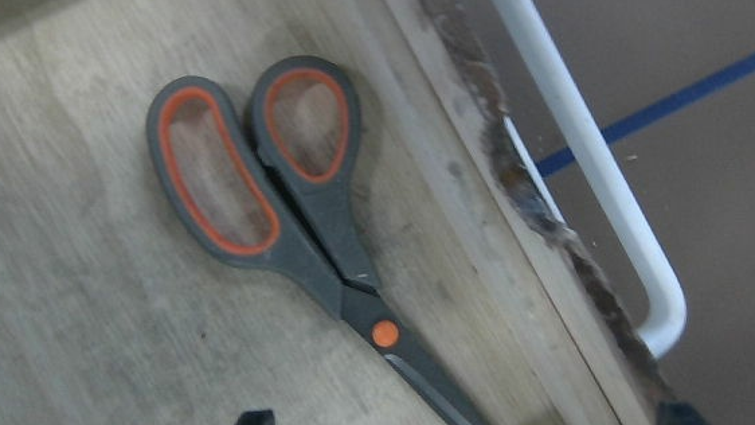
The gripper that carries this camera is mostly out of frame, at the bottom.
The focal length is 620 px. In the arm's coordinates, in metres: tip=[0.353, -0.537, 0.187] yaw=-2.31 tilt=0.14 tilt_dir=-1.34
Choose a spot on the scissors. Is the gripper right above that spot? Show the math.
Scissors: at (302, 238)
Spot straight below the gripper: (430, 343)
Gap right in the image: about -0.048 m
Gap up in the image: about 0.043 m
Image right, in the arm's axes = (cos(yaw), sin(yaw)) = (cos(-2.31), sin(-2.31)) = (-0.674, -0.739)
Image up, in the arm's axes = (-sin(yaw), cos(yaw)) = (0.739, -0.674)
Move = gap right * image right + gap up * image up = -0.048 * (-0.674, -0.739) + 0.043 * (0.739, -0.674) = (0.064, 0.006) m
Target = tip + move = (0.353, -0.537) + (0.064, 0.006) = (0.417, -0.531) m
Distance to move = sqrt(0.064^2 + 0.006^2) = 0.064 m
Lined up (within 0.02 m)? 0.064 >= 0.02, so no
